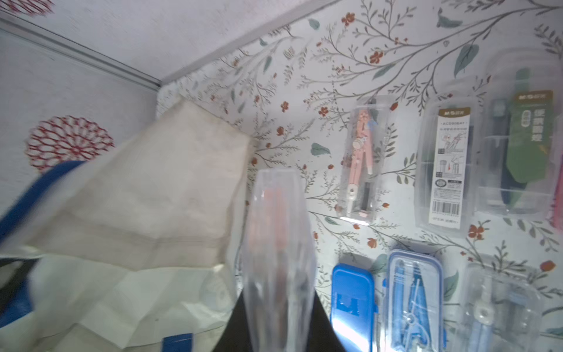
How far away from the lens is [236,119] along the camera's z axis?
41.3cm

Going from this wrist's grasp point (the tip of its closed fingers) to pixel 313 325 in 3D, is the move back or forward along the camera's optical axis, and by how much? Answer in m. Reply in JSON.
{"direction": "back", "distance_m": 0.031}

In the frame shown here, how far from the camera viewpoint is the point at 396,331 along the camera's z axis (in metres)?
0.22

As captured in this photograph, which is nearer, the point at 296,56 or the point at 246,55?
the point at 296,56

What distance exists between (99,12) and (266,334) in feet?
2.05

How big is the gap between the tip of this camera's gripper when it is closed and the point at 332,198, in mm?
202

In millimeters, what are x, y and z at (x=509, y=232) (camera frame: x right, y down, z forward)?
(215, 51, 183)

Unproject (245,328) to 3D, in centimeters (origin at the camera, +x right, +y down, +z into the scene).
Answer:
(-1.1, 4.6, 6.3)

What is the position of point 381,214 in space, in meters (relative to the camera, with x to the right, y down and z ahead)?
(0.128, 0.048, 0.245)

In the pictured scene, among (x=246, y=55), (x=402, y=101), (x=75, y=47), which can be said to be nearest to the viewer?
(x=402, y=101)

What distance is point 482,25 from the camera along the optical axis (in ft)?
0.67

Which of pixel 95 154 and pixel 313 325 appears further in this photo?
pixel 95 154

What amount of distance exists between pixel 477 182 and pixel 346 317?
202mm

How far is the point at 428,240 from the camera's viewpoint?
21.8cm

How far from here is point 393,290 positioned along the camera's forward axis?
0.22 meters

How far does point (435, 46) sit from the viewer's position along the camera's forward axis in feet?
0.74

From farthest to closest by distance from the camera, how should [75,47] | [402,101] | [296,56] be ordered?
1. [75,47]
2. [296,56]
3. [402,101]

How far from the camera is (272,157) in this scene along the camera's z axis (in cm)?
34.8

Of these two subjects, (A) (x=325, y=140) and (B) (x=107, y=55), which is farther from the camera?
(B) (x=107, y=55)

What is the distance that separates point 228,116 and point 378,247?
1.178 feet

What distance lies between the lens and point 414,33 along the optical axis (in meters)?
0.24

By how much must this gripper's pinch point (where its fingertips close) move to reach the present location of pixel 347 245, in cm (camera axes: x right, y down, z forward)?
(9.2, 4.1, 17.1)

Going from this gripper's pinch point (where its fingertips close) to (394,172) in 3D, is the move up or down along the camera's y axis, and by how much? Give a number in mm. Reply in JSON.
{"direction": "up", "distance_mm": 52}

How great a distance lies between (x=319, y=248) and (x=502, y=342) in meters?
0.19

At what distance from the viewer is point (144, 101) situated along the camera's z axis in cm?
66.1

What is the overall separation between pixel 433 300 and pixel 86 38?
825mm

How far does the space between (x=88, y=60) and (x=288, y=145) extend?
62.9 centimetres
